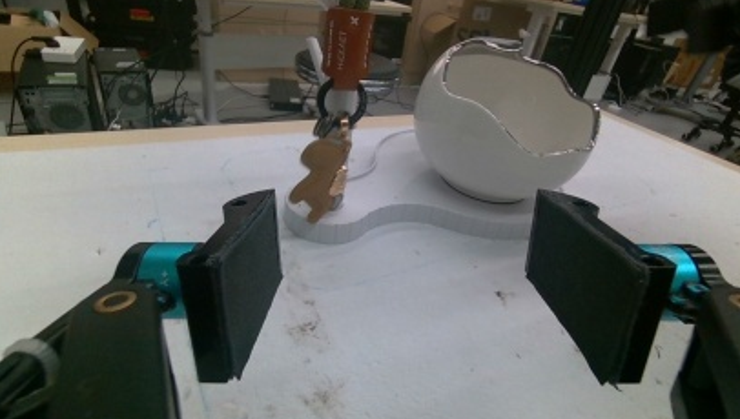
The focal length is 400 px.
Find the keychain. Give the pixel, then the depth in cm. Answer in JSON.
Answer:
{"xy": [325, 183], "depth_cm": 24.4}

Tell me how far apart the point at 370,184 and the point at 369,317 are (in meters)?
0.124

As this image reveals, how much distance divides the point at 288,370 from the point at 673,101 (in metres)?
4.401

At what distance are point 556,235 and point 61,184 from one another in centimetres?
30.8

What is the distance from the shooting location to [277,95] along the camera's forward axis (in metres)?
2.165

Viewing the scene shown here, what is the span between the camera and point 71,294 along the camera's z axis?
0.194m

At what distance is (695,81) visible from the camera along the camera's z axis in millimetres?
3373

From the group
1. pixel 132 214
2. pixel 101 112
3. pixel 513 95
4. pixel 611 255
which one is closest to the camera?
pixel 611 255

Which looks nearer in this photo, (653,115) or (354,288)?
(354,288)

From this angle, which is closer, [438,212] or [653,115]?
[438,212]

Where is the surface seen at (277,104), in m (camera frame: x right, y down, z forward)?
(-0.495, -0.563, 2.130)

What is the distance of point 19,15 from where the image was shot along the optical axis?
191.3 centimetres

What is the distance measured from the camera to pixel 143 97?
4.626 feet

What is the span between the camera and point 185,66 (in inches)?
93.54

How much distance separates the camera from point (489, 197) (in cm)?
29.8

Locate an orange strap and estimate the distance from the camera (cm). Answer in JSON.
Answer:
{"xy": [345, 42], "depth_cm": 21.2}

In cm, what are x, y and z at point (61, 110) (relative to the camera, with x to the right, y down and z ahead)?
(-91.2, -29.3, 116.1)

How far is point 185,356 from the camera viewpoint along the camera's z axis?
0.578 ft

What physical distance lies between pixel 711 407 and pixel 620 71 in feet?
13.699
